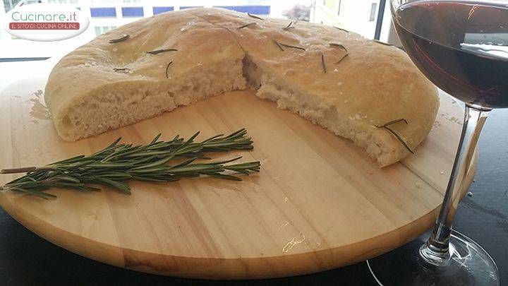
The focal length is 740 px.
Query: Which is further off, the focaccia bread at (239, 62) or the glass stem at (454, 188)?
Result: the focaccia bread
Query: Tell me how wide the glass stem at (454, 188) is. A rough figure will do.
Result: about 9 mm
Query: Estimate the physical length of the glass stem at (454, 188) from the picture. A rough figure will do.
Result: about 88 mm
